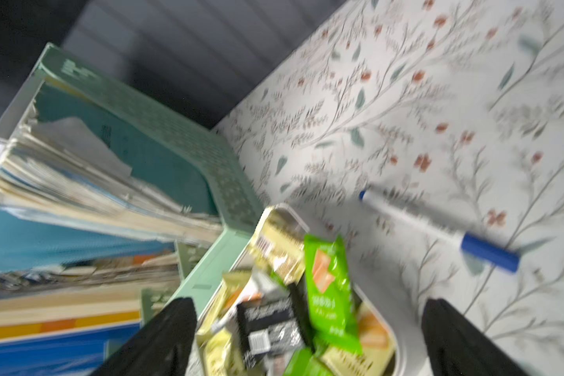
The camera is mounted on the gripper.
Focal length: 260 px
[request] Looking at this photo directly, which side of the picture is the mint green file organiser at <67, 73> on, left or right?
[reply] left
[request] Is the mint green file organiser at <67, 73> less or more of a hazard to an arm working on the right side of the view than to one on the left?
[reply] less
